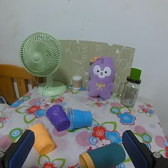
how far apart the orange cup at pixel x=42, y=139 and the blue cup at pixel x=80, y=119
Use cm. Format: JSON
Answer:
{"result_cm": 13.8}
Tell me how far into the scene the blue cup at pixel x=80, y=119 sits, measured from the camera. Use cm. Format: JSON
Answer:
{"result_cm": 35.7}
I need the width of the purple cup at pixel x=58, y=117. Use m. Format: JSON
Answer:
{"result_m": 0.059}
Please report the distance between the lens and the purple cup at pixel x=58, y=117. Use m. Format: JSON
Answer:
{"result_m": 0.351}
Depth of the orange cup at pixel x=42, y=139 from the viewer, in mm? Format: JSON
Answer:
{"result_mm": 269}
